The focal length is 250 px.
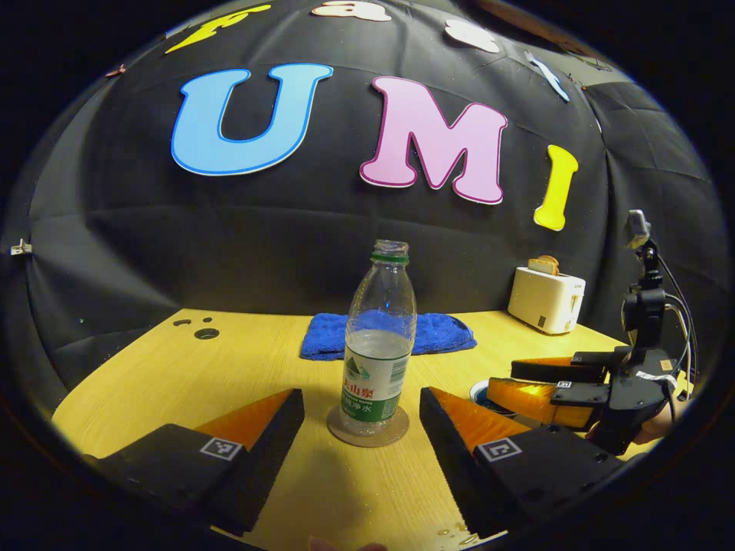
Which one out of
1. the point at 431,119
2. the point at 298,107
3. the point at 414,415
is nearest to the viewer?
the point at 414,415

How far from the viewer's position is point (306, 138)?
379mm

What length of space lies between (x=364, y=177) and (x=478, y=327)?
448 mm

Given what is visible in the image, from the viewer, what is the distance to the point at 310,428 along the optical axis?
7.93 inches

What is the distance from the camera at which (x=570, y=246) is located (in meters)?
0.615

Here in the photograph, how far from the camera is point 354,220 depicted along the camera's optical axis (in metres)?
0.465

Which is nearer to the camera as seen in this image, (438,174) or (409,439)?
(409,439)

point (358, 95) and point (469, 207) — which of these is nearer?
point (358, 95)

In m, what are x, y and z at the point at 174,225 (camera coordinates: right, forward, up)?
(-0.397, 0.386, 0.120)

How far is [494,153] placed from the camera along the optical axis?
17.97 inches

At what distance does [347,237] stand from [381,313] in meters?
0.327

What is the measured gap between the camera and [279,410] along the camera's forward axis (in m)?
0.108

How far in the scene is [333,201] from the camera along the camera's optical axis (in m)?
0.439

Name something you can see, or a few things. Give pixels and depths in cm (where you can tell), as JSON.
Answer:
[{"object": "water bottle", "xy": [377, 337]}, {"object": "round coaster", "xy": [368, 440], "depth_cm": 18.8}, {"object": "counter", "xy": [157, 382]}]

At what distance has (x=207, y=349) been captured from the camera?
1.082 feet

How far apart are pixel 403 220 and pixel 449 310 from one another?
29.4 centimetres

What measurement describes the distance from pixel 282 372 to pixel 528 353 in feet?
1.476

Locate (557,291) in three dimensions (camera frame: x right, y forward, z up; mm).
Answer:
(467, 473, -42)
